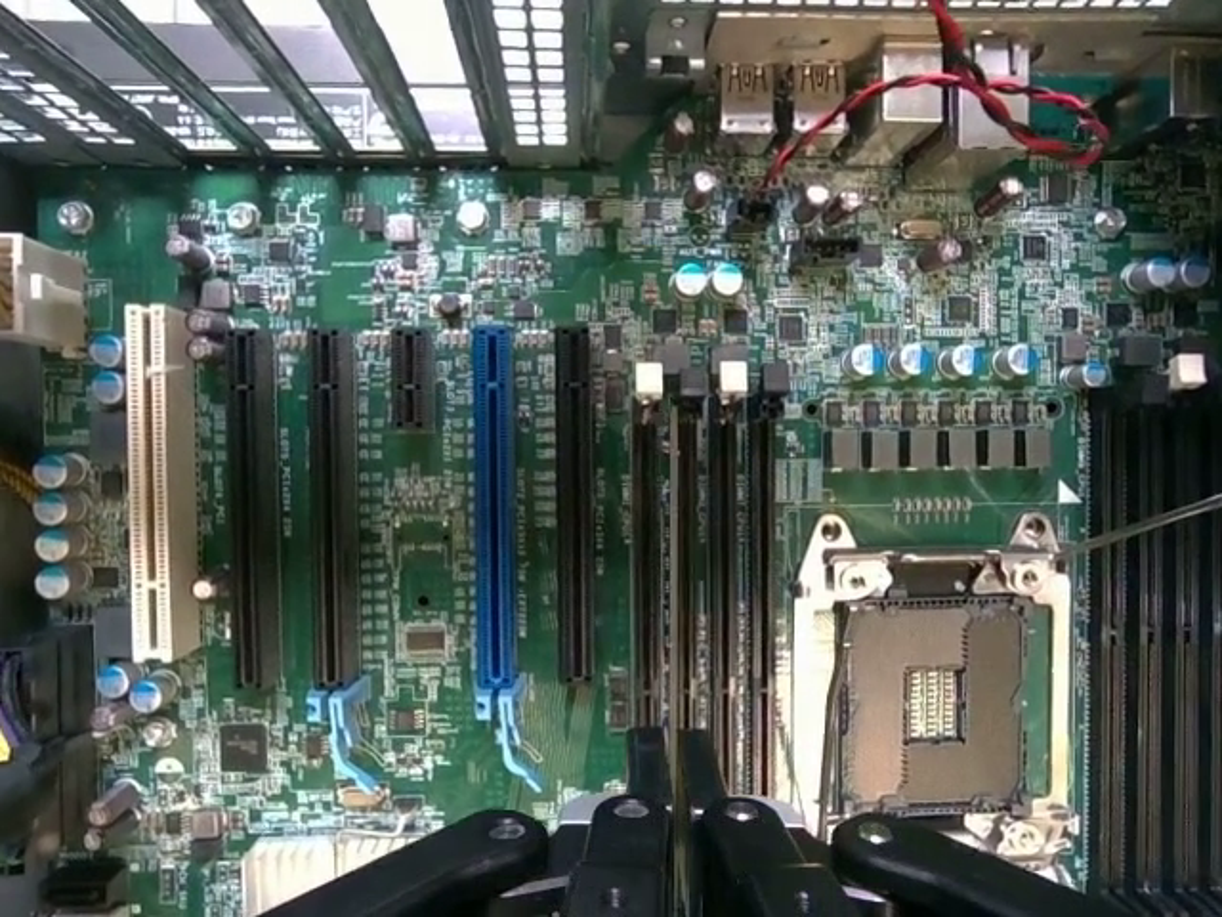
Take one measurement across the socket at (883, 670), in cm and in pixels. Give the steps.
Real size ~ 8.2 cm
Opposite edges: (776, 670), (1072, 670)
Size in the image = 1072 - 776 = 296 px
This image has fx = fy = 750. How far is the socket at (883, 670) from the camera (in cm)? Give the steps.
Depth = focal length * real size / size in the image = 750 * 8.2 / 296 = 20.8 cm
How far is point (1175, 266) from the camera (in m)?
0.196
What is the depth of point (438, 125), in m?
0.173
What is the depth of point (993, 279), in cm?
20.0
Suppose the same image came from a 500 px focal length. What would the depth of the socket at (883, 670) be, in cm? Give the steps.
Depth = focal length * real size / size in the image = 500 * 8.2 / 296 = 13.9 cm
